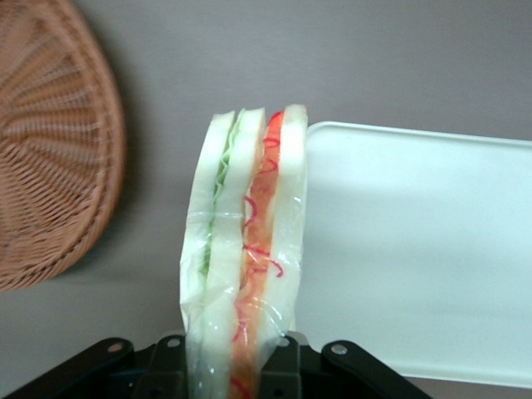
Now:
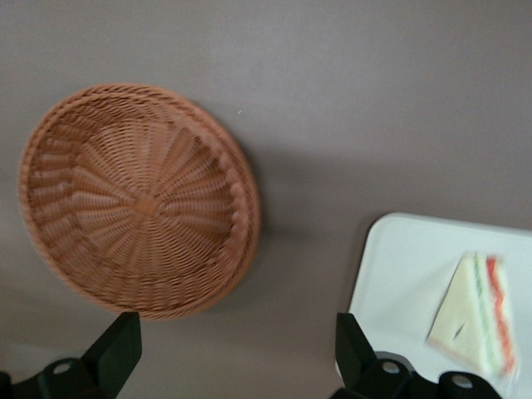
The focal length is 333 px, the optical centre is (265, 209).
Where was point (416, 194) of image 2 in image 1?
[350, 93]
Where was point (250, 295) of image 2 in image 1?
[144, 254]
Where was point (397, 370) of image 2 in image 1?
on the gripper
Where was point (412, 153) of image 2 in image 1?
[338, 32]
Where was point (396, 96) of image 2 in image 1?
out of view
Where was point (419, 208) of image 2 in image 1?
[356, 113]
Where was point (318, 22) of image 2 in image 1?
out of view
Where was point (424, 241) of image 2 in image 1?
[368, 159]
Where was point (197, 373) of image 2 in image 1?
hidden
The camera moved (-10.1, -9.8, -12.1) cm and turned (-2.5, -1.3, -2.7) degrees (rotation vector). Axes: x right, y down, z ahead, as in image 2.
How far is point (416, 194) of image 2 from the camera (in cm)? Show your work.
Match in image 1: (350, 93)
Lens distortion: small
With the camera's turn undone = (350, 93) rotated by (2.5, 1.3, 2.7) degrees = (365, 80)
Parallax in y = 80 − 194 = -114 px
Pixels from centre = 80 − 209 = -129 px
Depth = (focal length × move down − pixels from centre × move ahead) / parallax = (333 × (-9.8) − (-129) × (-12.1)) / (-114) = (-3263.4 − 1560.9) / (-114) = -4824.3 / (-114) = 42.3 cm
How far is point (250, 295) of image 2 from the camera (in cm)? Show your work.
Match in image 1: (144, 254)
Lens distortion: small
With the camera's turn undone = (144, 254) rotated by (2.5, 1.3, 2.7) degrees = (151, 233)
Parallax in x = 151 − 250 = -99 px
Pixels from centre = 151 − 265 = -114 px
Depth = (focal length × move right − pixels from centre × move ahead) / parallax = (333 × (-10.1) − (-114) × (-12.1)) / (-99) = (-3363.3 − 1379.4) / (-99) = -4742.7 / (-99) = 47.9 cm
